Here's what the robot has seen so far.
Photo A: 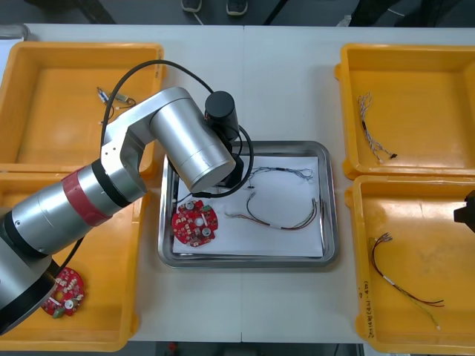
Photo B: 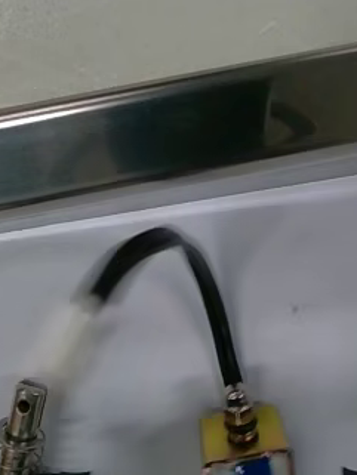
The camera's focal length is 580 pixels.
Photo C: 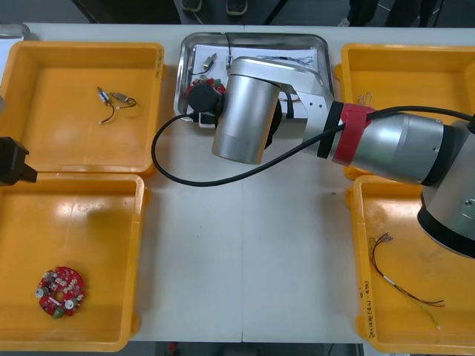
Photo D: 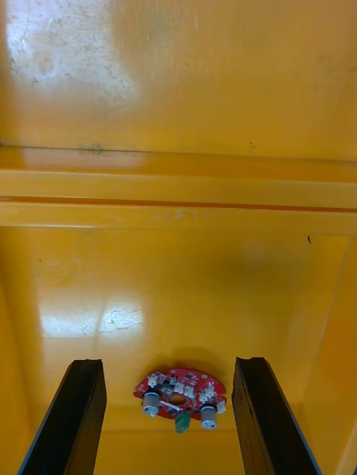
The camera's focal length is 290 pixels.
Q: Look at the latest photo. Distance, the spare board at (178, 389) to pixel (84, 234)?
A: Roughly 18.2 centimeters.
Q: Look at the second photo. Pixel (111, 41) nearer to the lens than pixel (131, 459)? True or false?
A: True.
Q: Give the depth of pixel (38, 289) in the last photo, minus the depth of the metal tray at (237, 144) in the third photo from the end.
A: 18.0 centimeters.
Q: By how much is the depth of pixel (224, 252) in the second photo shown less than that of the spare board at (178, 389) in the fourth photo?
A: 18.3 centimeters.
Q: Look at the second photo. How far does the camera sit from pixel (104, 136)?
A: Roughly 7.8 centimeters.
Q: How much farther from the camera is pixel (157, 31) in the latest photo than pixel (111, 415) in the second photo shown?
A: 7.5 centimeters.
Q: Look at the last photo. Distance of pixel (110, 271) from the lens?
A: Roughly 25.5 centimeters.
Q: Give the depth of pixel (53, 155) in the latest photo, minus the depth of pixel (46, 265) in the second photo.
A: 9.7 centimeters.
